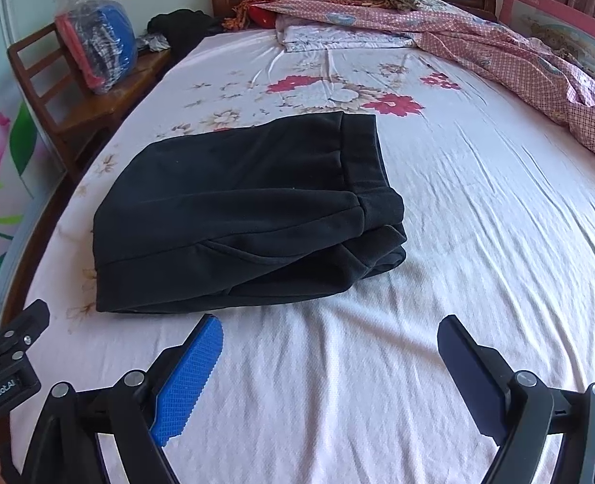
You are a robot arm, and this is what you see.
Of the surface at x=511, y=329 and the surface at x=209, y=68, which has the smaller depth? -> the surface at x=511, y=329
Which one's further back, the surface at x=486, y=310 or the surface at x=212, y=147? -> the surface at x=212, y=147
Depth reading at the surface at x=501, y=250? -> around 10.7 in
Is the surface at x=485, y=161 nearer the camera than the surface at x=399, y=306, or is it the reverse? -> the surface at x=399, y=306
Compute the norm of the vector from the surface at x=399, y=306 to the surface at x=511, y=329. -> around 4.5 in
